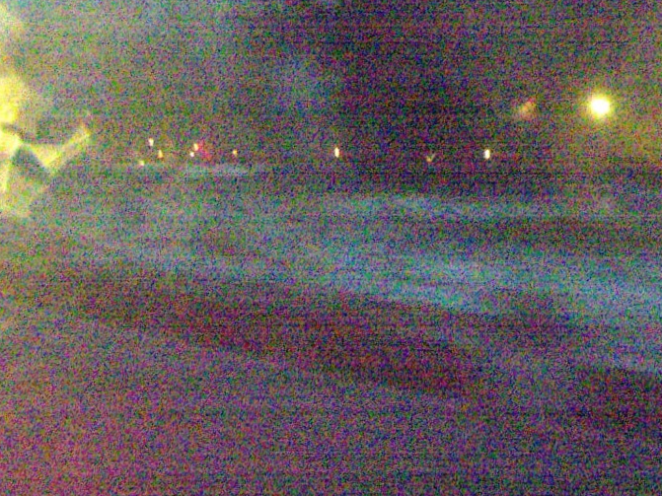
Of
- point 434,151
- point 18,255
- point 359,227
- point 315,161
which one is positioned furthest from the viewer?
point 315,161

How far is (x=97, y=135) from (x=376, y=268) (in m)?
32.7

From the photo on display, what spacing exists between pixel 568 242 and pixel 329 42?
86.6ft

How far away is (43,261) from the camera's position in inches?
404

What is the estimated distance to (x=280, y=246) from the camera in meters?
13.2

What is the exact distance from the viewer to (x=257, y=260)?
36.2 ft

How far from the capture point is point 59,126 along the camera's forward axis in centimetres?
4020

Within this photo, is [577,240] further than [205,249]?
Yes

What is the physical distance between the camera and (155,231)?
15155mm

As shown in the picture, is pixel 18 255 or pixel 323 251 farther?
pixel 323 251

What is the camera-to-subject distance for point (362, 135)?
44406 millimetres

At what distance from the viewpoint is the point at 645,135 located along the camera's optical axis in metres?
62.1

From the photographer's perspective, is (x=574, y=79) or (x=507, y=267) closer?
(x=507, y=267)

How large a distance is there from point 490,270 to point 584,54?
5344 mm

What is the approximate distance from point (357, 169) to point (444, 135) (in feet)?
15.7

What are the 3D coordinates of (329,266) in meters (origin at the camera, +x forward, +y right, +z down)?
(10.63, -0.01, 0.18)

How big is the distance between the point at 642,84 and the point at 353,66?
23968mm

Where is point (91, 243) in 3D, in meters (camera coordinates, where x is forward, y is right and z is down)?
(12.83, -3.05, -0.08)

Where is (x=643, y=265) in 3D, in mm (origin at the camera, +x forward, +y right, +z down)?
(11214, 3580, 192)

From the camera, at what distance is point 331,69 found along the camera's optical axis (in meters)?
43.1

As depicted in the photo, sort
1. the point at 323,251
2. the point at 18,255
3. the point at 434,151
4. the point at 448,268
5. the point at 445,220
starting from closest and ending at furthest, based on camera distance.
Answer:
the point at 448,268 → the point at 18,255 → the point at 323,251 → the point at 445,220 → the point at 434,151

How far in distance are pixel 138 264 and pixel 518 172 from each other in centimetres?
3014

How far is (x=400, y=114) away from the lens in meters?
44.9
